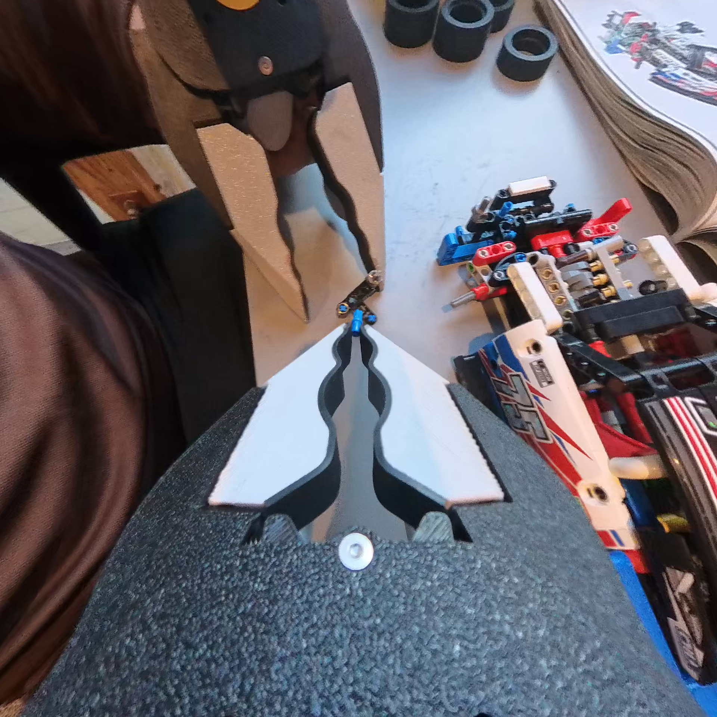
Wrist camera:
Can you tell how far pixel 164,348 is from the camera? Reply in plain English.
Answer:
Roughly 27.3 centimeters.
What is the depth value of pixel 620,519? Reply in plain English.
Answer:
Around 11.7 centimeters.
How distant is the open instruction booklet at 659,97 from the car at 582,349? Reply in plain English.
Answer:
Somewhere around 22.6 centimeters.
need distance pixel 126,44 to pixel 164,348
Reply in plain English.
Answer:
20.6 centimeters or so.
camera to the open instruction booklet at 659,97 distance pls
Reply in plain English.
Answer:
Its depth is about 21.0 centimeters.
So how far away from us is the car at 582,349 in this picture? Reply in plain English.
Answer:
Somewhere near 12.9 centimeters.
